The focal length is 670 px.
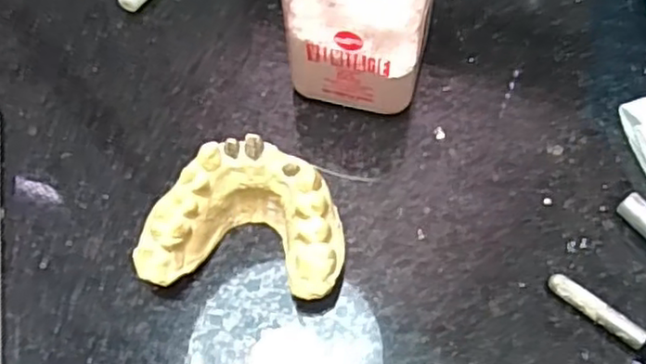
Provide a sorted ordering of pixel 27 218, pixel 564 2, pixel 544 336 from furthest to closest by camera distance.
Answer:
pixel 564 2, pixel 27 218, pixel 544 336

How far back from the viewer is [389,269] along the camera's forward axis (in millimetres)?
197

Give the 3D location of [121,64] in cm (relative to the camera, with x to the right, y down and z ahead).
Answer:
(-6.8, -4.0, 23.2)

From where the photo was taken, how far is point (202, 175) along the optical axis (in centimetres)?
18.7

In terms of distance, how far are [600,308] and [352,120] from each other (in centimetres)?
9.5

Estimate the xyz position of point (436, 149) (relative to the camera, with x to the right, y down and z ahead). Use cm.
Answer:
(3.7, -1.0, 21.5)

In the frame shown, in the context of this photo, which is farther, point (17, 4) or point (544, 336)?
point (17, 4)

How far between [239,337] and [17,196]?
8.2cm

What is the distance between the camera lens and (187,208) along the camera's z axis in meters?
0.187

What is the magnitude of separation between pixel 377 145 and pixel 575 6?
0.312 feet

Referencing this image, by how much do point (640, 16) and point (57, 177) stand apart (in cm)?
20.8

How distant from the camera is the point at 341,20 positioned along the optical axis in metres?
0.202

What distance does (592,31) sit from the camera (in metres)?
0.234

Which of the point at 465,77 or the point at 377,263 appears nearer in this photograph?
the point at 377,263

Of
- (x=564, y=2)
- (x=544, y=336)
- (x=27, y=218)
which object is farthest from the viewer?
(x=564, y=2)

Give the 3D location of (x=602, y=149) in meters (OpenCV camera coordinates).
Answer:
(0.091, -0.010, 0.213)

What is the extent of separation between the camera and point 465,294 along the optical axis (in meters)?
0.193

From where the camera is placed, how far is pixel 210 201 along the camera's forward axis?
0.628ft

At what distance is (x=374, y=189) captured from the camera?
0.210m

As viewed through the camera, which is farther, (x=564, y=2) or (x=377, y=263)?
(x=564, y=2)

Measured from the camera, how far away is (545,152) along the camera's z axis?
21.3cm

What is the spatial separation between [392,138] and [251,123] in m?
0.046

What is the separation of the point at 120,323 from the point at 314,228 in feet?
0.199
